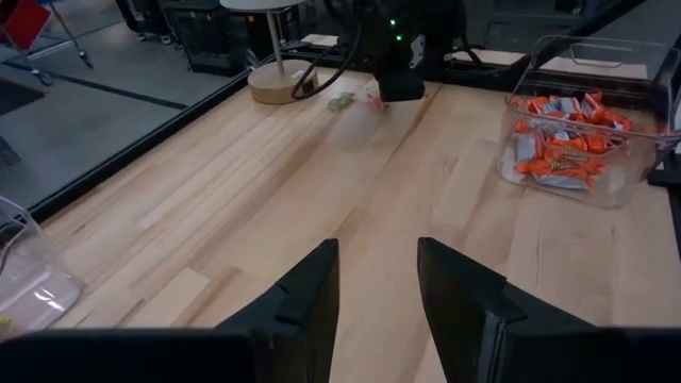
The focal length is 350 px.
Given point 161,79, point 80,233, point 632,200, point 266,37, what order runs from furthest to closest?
1. point 161,79
2. point 266,37
3. point 80,233
4. point 632,200

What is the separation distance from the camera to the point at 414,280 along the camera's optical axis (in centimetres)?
35.4

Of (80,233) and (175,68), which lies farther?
(175,68)

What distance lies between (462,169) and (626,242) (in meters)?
0.20

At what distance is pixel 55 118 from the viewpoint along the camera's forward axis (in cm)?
258.9

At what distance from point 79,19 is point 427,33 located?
4.37 metres

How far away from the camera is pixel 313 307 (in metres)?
0.07

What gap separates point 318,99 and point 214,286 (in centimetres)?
41.7

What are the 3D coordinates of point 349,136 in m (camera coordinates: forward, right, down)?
(0.560, 0.011, -0.094)

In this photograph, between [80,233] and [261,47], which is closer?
[80,233]

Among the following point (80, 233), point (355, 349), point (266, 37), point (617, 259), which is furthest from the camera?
point (266, 37)

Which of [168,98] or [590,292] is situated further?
[168,98]

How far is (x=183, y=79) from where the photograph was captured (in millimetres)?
2901

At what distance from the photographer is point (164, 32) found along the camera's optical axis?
11.452 ft

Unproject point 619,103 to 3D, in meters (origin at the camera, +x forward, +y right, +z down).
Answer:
(0.553, 0.450, -0.148)

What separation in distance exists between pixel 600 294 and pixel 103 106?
3241 millimetres

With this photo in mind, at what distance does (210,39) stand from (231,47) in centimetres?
17.6

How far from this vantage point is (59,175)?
6.677ft

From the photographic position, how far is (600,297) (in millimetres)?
322

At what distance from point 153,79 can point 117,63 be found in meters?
0.74

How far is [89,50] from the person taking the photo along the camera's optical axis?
3662mm

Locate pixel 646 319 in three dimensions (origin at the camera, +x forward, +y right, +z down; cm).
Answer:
(30.2, 26.9, 11.1)

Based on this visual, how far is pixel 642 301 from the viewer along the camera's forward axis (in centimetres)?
31.5
